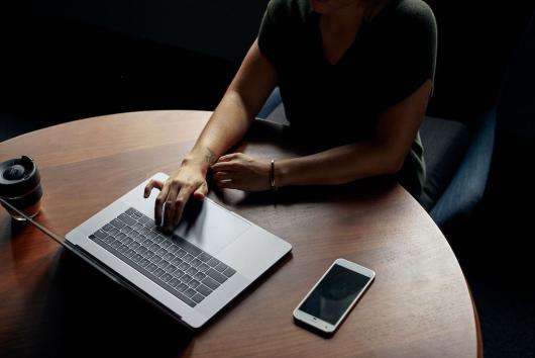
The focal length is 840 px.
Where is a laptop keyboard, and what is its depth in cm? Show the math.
Position in the image: (163, 257)
Opposite edges: (103, 226), (218, 287)
Size in pixels = √((218 - 103)² + (287 - 226)²) = 130 px
Real size ≈ 21.4 cm
Depth = focal length · real size / size in pixels = 840 · 21.4 / 130 = 138.3 cm
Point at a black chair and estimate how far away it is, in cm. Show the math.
Position in the image: (440, 161)
Opposite edges: (264, 104), (487, 177)
Size in pixels = √((487 - 264)² + (177 - 104)²) = 235 px
Real size ≈ 52.4 cm
Depth = focal length · real size / size in pixels = 840 · 52.4 / 235 = 187.3 cm
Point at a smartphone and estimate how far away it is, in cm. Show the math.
Position in the image: (333, 296)
Opposite edges: (306, 325), (361, 266)
Size in pixels = √((361 - 306)² + (325 - 266)²) = 81 px
Real size ≈ 12.7 cm
Depth = focal length · real size / size in pixels = 840 · 12.7 / 81 = 131.7 cm
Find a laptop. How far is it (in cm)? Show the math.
Position in the image: (178, 256)
Opposite edges: (30, 219), (271, 266)
Size in pixels = √((271 - 30)² + (266 - 219)²) = 246 px
Real size ≈ 40.3 cm
Depth = focal length · real size / size in pixels = 840 · 40.3 / 246 = 137.6 cm
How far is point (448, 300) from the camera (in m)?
1.333
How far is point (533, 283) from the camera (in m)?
2.127
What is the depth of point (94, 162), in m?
1.596
